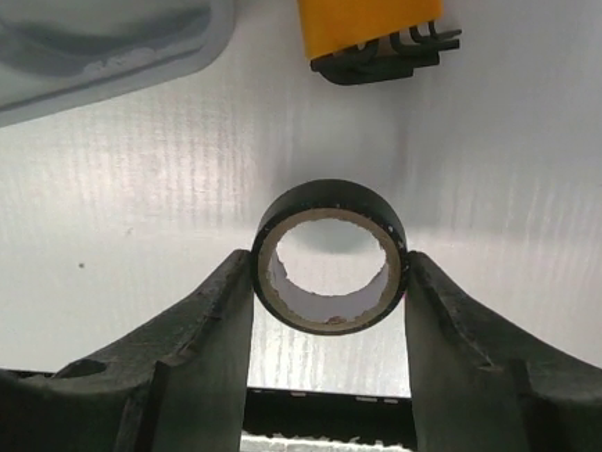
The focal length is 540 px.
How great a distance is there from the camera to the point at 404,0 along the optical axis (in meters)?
0.125

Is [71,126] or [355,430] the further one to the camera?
[355,430]

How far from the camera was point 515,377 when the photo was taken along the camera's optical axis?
0.067 metres

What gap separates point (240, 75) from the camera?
149 mm

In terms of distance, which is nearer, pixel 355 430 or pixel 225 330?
pixel 225 330

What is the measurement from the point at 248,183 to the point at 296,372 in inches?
2.94

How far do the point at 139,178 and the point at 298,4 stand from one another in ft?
0.234

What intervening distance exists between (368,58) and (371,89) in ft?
0.045

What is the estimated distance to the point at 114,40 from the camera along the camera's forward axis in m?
0.143

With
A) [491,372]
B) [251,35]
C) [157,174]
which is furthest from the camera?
[157,174]

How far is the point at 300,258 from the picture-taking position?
174 millimetres

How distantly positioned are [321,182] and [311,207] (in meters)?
0.013

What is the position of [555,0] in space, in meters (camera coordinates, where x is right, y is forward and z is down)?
(0.065, 0.131, -0.058)

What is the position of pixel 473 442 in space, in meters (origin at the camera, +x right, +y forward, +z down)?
(0.025, 0.079, 0.032)

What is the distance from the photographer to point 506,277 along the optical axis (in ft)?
0.561

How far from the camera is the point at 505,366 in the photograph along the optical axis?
2.89 inches

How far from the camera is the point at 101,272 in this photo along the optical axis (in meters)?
0.184

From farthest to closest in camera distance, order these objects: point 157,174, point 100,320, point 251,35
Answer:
1. point 100,320
2. point 157,174
3. point 251,35

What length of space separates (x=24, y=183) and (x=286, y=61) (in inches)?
3.57

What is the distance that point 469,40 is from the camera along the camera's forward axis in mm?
138

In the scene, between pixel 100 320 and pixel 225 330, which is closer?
pixel 225 330

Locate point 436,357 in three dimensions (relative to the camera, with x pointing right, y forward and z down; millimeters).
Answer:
(26, 105, 25)

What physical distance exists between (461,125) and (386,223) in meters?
0.037
